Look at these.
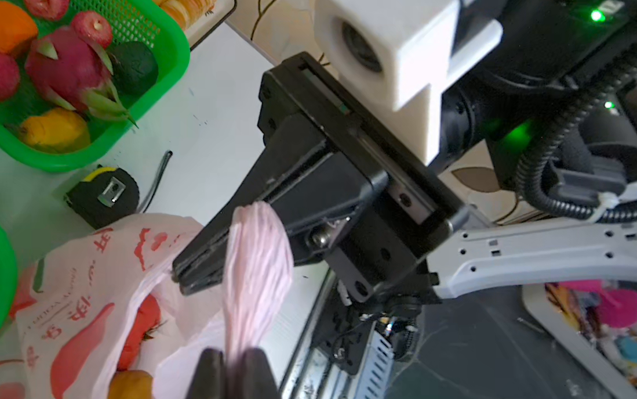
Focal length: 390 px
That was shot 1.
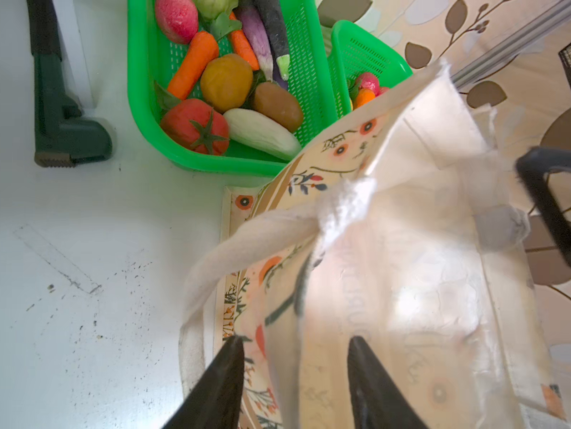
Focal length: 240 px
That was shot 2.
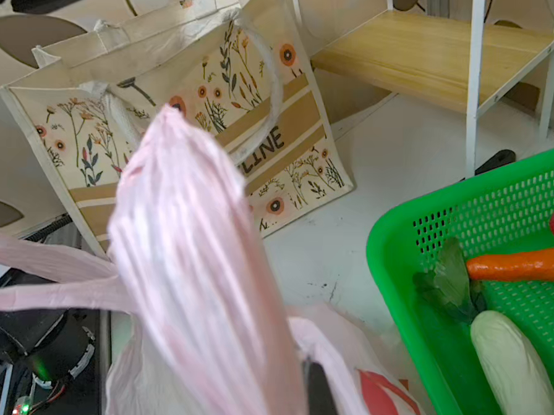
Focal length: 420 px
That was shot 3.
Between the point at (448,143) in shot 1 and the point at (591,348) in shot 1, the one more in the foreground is the point at (448,143) in shot 1.
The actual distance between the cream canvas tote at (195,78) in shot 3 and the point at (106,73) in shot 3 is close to 155 mm.
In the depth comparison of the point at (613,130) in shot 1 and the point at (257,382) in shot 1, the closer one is the point at (257,382) in shot 1.
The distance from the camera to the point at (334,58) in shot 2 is 411 mm.
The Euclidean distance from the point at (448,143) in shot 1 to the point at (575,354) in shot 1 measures 745 mm.
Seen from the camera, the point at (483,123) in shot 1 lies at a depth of 222 mm.
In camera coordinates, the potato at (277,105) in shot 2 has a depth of 362 mm.
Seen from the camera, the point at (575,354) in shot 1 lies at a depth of 804 mm.
